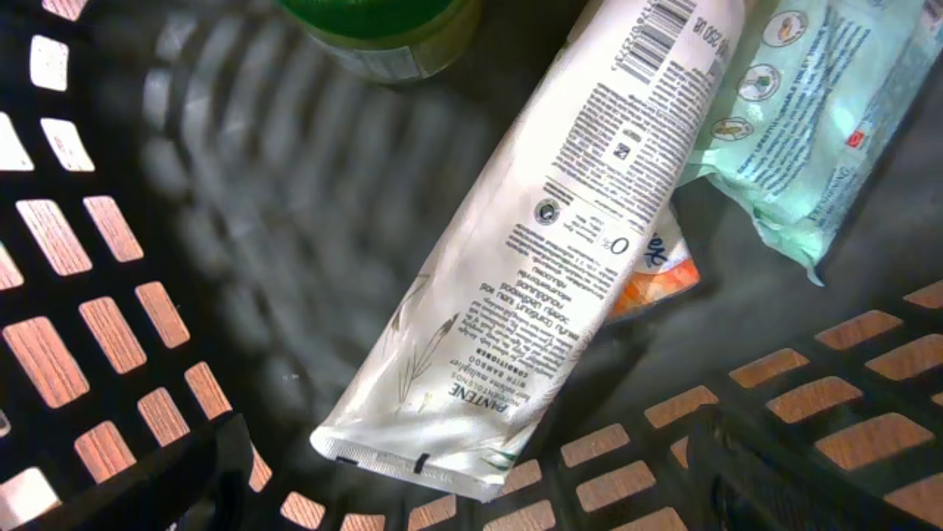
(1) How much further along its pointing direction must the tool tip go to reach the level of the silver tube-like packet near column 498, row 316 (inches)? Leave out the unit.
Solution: 2.2
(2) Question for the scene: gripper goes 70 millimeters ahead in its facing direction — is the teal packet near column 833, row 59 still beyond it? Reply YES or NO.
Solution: YES
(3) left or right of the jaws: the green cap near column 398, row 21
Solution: left
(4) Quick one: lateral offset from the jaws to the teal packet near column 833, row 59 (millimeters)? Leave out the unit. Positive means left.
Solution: -117
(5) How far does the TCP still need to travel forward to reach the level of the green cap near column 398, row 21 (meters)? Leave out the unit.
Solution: 0.074
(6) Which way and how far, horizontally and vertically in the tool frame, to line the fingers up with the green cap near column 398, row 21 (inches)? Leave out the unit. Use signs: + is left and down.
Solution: 0.8, -3.0
